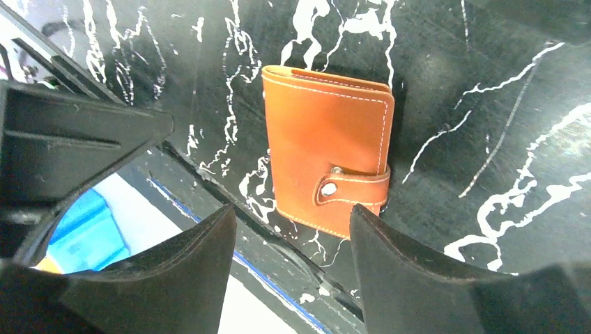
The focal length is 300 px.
The direct distance between the surface at (5, 149) and the surface at (167, 299) works out to 13 centimeters.
The distance from the camera to the surface at (242, 188) is 27 centimeters.
The surface at (167, 299) has a depth from the camera of 7 centimeters.
As the crow flies, the surface at (365, 220) to the surface at (335, 232) is 9 centimeters.
